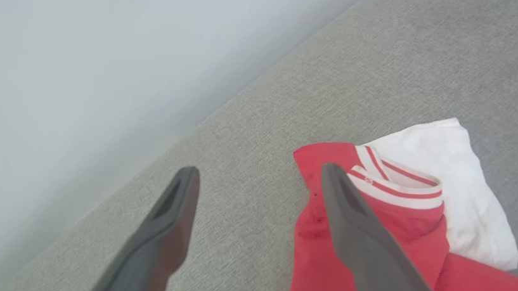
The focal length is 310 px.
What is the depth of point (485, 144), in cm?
26.2
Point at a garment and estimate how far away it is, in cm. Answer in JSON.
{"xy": [430, 146], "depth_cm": 26.8}
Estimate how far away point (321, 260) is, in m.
0.21
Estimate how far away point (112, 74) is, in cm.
40.1
